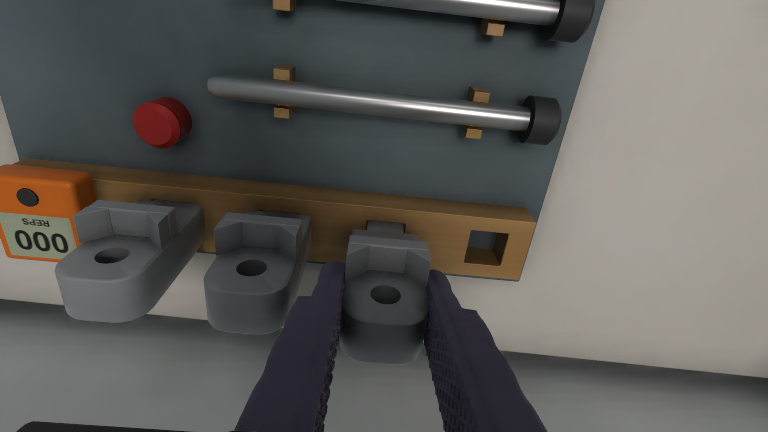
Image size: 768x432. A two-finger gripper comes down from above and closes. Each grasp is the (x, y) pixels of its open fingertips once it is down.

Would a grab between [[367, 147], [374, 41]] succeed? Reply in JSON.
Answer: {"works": true}

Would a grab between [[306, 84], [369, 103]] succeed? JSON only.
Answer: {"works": false, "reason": "too_narrow"}

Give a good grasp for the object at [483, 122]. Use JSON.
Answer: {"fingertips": [[381, 130], [387, 64]]}

